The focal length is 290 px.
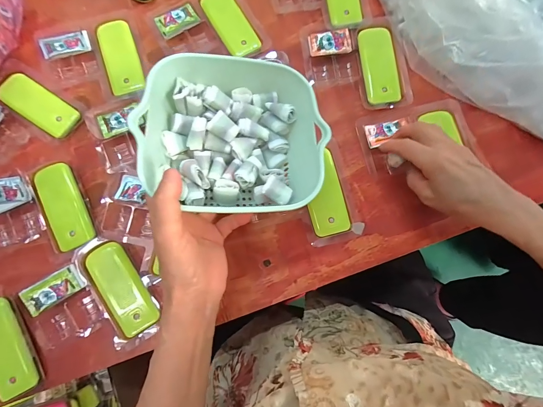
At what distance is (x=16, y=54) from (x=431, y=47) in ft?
1.758

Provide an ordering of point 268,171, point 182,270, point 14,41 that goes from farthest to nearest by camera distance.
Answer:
point 14,41, point 268,171, point 182,270

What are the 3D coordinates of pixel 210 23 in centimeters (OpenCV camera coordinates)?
(-8.2, -24.4, 39.9)

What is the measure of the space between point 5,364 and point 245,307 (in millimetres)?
259

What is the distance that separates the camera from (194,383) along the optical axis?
0.800 ft

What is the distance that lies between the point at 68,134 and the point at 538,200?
0.604m

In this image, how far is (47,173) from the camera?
353 mm

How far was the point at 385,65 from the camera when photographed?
0.389 meters

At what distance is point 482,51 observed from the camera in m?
0.334

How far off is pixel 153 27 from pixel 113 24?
0.052m

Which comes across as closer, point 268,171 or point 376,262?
point 268,171

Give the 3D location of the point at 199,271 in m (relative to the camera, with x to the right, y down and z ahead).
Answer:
(-0.056, 0.053, 0.228)

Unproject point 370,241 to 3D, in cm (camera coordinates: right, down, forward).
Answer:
(11.9, 4.6, 35.5)

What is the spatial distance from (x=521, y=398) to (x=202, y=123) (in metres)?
0.335

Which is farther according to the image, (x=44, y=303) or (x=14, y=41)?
(x=14, y=41)

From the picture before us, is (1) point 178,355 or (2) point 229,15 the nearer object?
(1) point 178,355

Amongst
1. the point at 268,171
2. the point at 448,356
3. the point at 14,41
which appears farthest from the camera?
the point at 14,41

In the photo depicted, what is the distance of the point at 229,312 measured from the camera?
33.5cm

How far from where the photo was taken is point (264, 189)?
0.280m

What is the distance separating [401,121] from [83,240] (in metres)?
0.413

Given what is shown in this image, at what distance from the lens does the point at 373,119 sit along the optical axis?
37.1 centimetres

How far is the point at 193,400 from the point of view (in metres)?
0.245

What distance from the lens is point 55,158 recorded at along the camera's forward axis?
365mm
